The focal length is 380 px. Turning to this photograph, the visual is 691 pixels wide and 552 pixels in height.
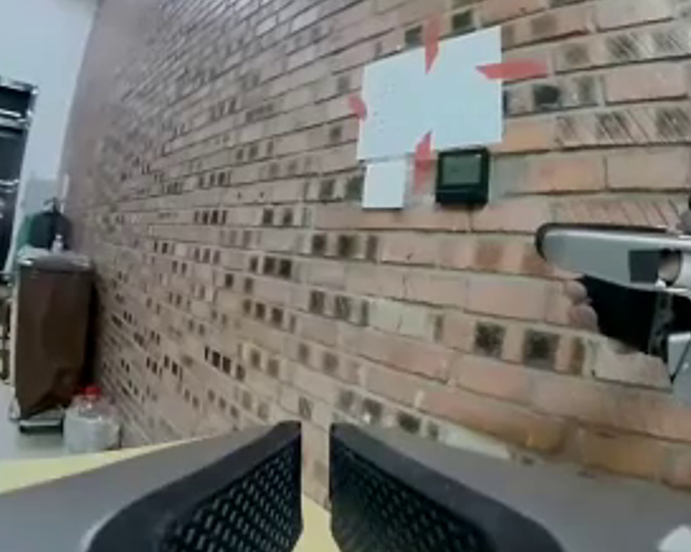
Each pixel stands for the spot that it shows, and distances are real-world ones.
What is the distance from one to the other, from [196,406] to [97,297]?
148.3cm

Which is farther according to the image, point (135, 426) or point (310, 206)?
point (135, 426)

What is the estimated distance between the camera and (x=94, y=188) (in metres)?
2.455

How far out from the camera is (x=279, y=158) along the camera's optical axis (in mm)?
929

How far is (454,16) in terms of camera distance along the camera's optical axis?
23.88 inches

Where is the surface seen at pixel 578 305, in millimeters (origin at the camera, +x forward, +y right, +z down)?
(485, 316, 43)

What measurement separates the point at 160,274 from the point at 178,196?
326mm

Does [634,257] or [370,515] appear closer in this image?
[370,515]

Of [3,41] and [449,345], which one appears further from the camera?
[3,41]

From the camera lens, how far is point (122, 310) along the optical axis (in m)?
1.733

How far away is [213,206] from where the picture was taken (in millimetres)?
1150

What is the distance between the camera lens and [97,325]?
6.882 feet

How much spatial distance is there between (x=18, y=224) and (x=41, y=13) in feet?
9.974

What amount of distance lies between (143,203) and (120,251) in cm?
38.5

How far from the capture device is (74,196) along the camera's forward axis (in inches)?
122.85

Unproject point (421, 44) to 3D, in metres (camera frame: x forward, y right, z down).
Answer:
(0.654, 0.153, -0.441)

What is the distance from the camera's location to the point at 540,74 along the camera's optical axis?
0.514m

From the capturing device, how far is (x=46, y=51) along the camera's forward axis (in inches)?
152.47

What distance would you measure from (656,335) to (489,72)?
1.655ft

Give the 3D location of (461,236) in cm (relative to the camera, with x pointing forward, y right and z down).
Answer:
(60.5, 18.8, -6.2)

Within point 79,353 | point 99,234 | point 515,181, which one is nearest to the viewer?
point 515,181

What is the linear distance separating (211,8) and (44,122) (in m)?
4.690

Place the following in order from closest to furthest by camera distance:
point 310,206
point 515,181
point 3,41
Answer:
point 515,181, point 310,206, point 3,41
